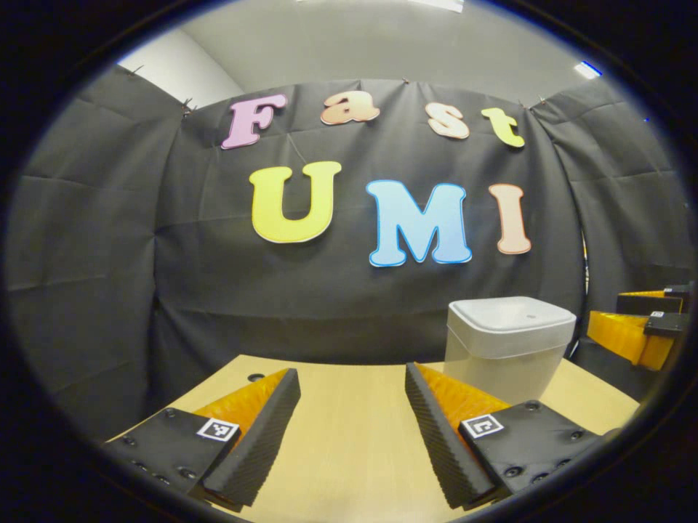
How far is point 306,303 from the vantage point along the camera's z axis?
80.5cm

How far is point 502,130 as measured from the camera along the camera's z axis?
0.785 meters

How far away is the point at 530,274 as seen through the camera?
75.2 centimetres

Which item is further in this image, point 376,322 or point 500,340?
point 376,322

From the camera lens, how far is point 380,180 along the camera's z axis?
811 millimetres

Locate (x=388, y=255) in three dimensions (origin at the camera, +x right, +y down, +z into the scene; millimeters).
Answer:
(136, -25, 791)

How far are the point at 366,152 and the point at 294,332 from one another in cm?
82.7

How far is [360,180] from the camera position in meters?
0.815

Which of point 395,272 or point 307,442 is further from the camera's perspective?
point 395,272

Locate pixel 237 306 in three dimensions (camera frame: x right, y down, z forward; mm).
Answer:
(-440, 201, 827)

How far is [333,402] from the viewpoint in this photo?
0.519 meters

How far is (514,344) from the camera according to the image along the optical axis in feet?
0.909

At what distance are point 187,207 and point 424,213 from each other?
3.339 feet

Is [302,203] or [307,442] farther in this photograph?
[302,203]

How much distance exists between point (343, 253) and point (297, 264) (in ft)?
0.557

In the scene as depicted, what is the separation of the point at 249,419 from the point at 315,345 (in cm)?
77.4

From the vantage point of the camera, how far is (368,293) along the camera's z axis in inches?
31.09

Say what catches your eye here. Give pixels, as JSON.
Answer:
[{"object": "black cloth wall", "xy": [96, 254]}]
